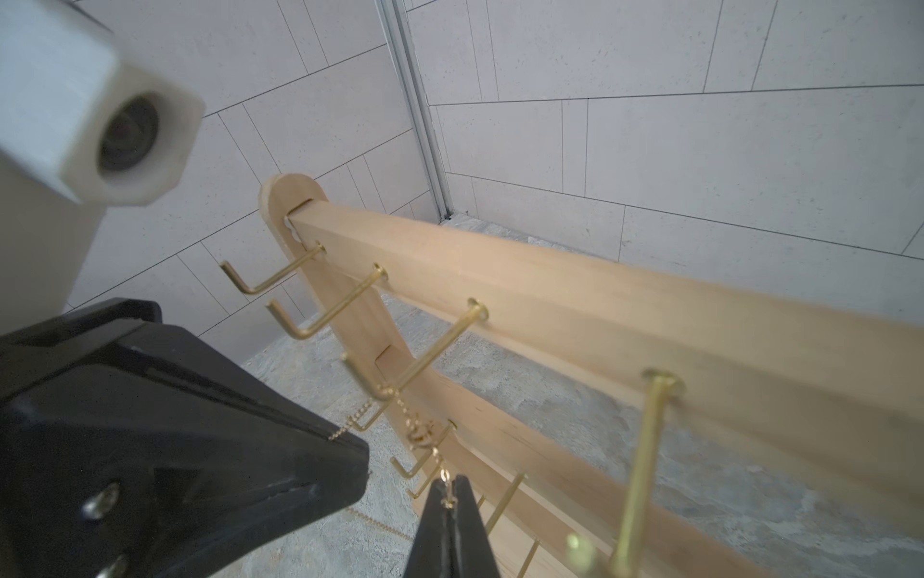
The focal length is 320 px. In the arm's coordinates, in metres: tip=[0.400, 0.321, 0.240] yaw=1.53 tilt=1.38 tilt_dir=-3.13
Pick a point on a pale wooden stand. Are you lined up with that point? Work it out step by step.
Pale wooden stand: pixel (803, 378)
Spot straight below the gripper: (449, 491)
Offset right in the picture ~ 0.060 m
Offset up in the picture ~ -0.017 m (measured parallel to the ground, though from here the point appears above the landing spot)
Picture right, in the arm's axes = (cos(yaw), sin(yaw)) = (cos(1.53), sin(1.53)) = (0.041, 0.999)
Picture up, in the arm's axes = (-sin(yaw), cos(yaw)) = (-0.999, 0.041)
Move = offset right * picture right + offset up * picture up = 0.060 * (0.041, 0.999) + (-0.017) * (-0.999, 0.041) = (0.019, 0.059) m
Target = tip + move = (0.400, 0.321) + (0.019, 0.059) = (0.419, 0.380) m
Length of the move = sqrt(0.019**2 + 0.059**2) = 0.062 m
Lined up (within 0.02 m)? 0.062 >= 0.02, so no
